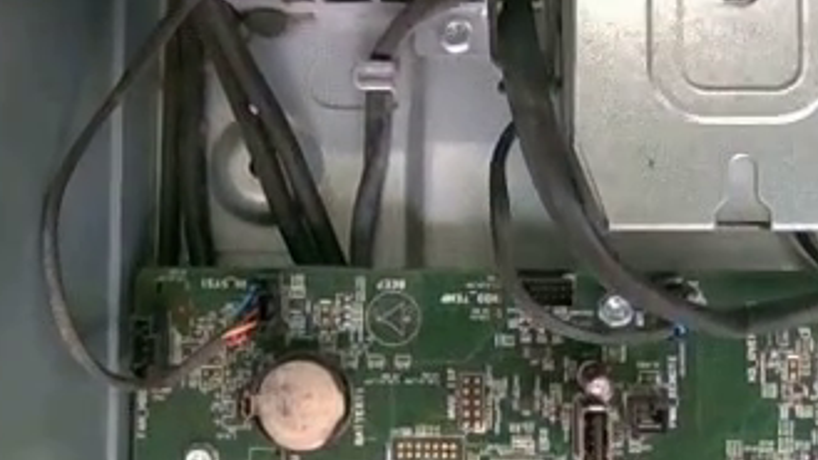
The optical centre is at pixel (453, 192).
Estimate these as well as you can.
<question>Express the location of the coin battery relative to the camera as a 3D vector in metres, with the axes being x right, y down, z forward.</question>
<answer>(-0.034, 0.046, 0.219)</answer>
